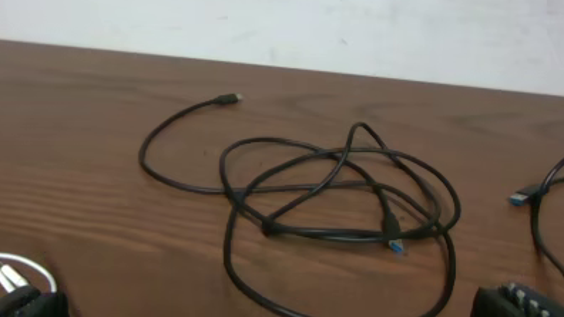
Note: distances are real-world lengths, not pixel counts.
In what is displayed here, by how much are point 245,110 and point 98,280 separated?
258 millimetres

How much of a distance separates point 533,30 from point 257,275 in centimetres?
47.2

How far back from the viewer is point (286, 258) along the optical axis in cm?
33.1

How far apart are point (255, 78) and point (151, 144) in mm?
185

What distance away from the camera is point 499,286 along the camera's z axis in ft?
1.058

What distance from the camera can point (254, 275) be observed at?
0.315 m

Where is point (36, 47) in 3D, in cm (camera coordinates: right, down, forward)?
(-33.4, -15.1, 61.7)

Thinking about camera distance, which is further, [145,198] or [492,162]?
[492,162]

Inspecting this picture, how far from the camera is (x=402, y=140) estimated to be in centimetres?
47.9

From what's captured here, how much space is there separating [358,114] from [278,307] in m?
0.283

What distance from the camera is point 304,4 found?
1.873 ft

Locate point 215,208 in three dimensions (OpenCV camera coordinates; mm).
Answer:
(-53, 39, 369)

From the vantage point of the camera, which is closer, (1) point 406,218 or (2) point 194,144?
(1) point 406,218

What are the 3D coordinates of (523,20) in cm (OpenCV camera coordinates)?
(29.4, -16.8, 55.7)

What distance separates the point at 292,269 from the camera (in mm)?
322

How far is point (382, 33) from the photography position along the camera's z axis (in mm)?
581

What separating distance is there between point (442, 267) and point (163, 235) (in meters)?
0.203

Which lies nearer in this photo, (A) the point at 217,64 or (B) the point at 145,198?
(B) the point at 145,198

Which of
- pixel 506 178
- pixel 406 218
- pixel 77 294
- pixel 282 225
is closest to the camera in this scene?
pixel 77 294

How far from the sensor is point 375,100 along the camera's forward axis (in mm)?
550

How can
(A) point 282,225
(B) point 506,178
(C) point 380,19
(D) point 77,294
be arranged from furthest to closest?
(C) point 380,19 > (B) point 506,178 > (A) point 282,225 > (D) point 77,294

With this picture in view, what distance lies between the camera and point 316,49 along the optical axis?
1.968 feet

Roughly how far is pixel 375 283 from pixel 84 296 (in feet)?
0.620
